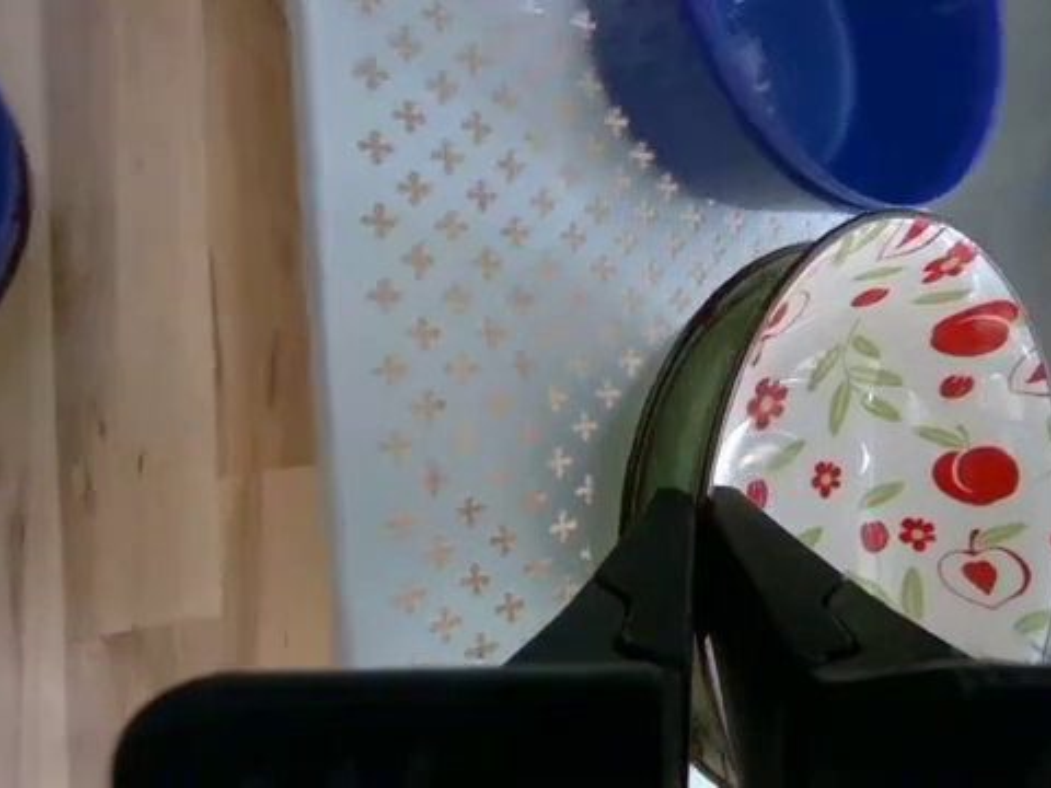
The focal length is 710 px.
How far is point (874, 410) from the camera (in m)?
0.171
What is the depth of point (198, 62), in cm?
25.1
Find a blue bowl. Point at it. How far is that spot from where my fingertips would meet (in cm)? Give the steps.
Where the fingertips would meet: at (701, 516), depth ≈ 10.9 cm
Blue bowl: at (804, 101), depth ≈ 21.5 cm
Ahead = object depth - fingertip depth = 21.5 - 10.9 = 10.6 cm
Right of the fingertips ≈ 4.2 cm
Down from the fingertips ≈ -10.8 cm
Straight-line distance = sqrt(ahead^2 + right^2 + down^2) = sqrt(10.6^2 + 4.2^2 + (-10.8)^2) = 15.7 cm
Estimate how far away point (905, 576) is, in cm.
17.0
